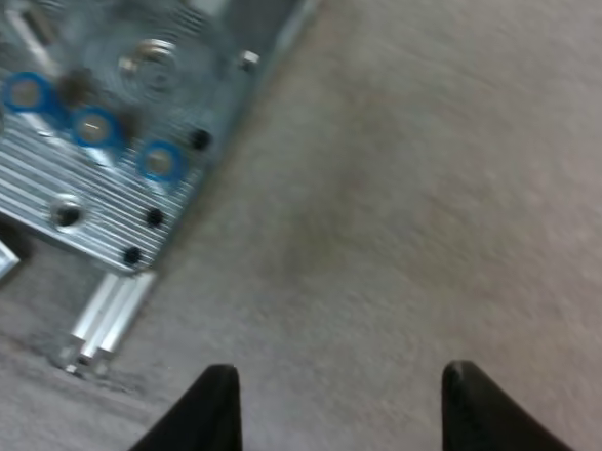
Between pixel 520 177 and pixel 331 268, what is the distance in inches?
5.44

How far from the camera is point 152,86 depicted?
0.315m

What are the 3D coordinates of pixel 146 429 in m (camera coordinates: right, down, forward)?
(-0.089, 0.117, 0.360)

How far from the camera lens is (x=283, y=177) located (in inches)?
15.00

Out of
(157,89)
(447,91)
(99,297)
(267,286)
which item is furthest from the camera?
(447,91)

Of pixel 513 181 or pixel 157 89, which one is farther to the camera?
pixel 513 181

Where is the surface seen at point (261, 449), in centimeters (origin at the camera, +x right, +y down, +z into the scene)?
(-2.4, 13.2, 36.9)

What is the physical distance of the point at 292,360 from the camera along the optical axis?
37.6 cm

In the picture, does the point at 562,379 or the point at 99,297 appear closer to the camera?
the point at 99,297

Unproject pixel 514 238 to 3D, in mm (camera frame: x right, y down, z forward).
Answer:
(138, 8, 404)

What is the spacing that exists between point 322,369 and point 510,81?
221mm

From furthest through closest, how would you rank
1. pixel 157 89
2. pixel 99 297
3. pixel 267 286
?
pixel 267 286 → pixel 99 297 → pixel 157 89

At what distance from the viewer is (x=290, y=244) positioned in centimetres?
38.0

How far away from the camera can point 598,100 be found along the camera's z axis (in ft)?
1.374

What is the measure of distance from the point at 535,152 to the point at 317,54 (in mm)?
156

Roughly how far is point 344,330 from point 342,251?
0.048 m

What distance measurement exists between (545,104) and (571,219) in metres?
0.078

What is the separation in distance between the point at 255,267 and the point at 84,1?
0.555ft

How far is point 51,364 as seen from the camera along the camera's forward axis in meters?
0.353

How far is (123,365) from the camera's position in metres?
0.359

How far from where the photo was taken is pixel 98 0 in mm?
312

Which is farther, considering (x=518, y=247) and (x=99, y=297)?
(x=518, y=247)

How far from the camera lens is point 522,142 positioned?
0.408 m
